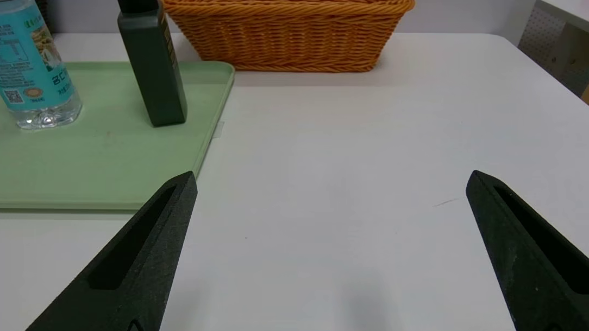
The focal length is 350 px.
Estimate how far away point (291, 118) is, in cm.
35.9
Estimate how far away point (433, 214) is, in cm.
25.7
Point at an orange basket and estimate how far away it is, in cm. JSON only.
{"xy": [293, 36], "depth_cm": 40.9}
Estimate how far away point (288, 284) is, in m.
0.21
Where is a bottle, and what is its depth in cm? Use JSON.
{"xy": [4, 29], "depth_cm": 28.6}
